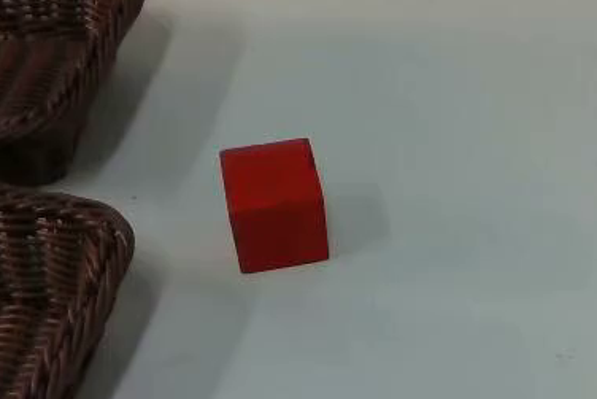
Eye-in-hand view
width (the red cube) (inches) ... 2
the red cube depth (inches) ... 19
